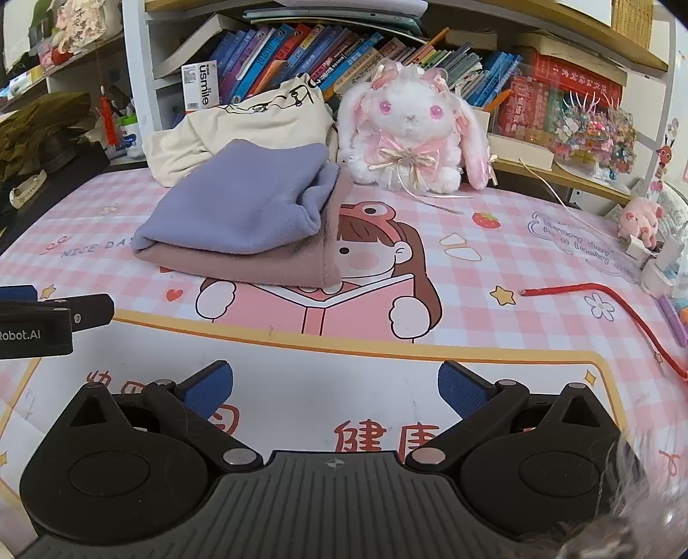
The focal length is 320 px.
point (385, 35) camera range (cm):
39.9
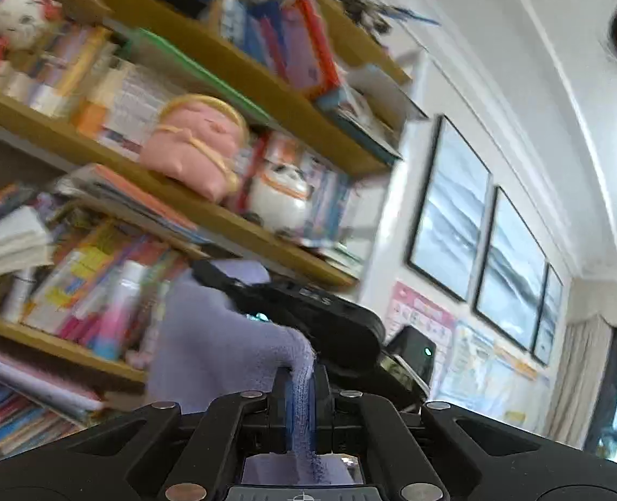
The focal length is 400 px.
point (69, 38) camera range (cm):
53.4
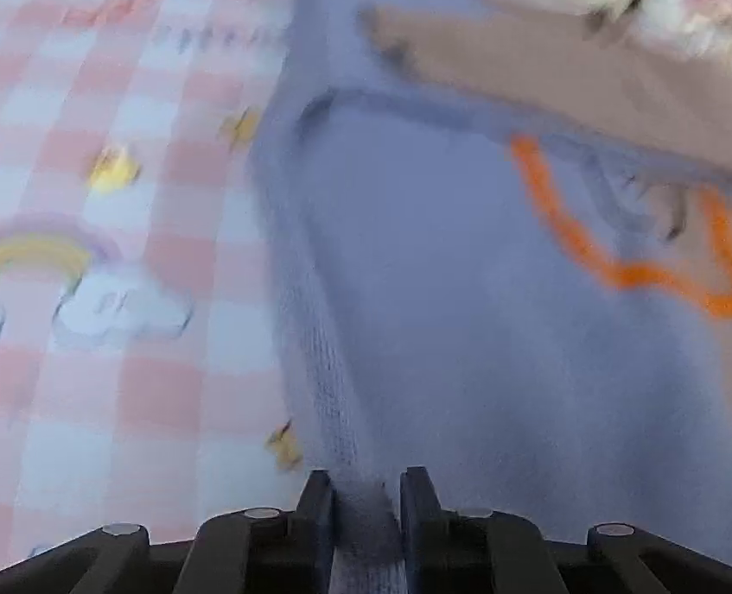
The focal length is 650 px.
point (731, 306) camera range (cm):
27.5
